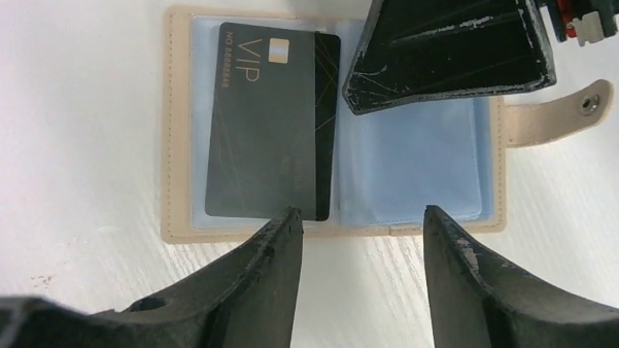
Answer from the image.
Q1. To end up at the black card at pixel x=268, y=129, should the card holder at pixel x=419, y=161 be nudged left or right?
A1. Left

Q2. moving the gripper 110 mm forward: do the fingertips end up short of the black card at pixel x=268, y=129? Answer yes or no.
A2. No

